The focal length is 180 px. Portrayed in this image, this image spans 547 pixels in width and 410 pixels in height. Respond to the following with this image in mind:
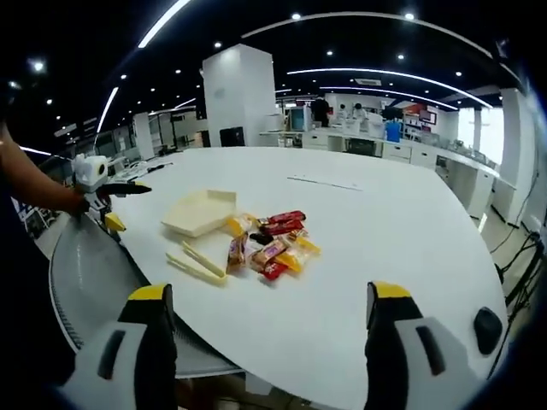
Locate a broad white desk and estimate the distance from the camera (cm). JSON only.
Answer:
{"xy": [367, 248], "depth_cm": 31.1}

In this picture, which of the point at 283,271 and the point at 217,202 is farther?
the point at 217,202

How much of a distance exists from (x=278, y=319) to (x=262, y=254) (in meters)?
0.121

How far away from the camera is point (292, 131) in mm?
2572

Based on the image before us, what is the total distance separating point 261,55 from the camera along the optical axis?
105.92 inches

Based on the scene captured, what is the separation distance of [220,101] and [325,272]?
138.49 inches

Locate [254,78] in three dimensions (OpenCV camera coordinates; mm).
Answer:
(-302, -2426, 2738)

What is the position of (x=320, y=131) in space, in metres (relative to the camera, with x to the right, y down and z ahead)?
(0.743, -1.114, 2.420)

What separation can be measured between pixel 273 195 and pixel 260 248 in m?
0.250

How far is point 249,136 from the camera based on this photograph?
3015mm

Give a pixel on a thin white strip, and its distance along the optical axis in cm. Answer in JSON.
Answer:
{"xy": [323, 182], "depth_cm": 63.0}

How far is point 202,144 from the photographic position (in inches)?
147.57

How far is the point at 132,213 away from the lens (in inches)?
20.46

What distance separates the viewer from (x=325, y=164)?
2.763 feet

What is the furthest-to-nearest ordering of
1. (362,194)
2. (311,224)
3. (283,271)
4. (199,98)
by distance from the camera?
1. (199,98)
2. (362,194)
3. (311,224)
4. (283,271)

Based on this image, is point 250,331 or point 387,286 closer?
point 387,286

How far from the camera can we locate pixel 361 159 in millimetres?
933

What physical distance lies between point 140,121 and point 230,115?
4.188 metres

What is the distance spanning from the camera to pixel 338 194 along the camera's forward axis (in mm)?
535
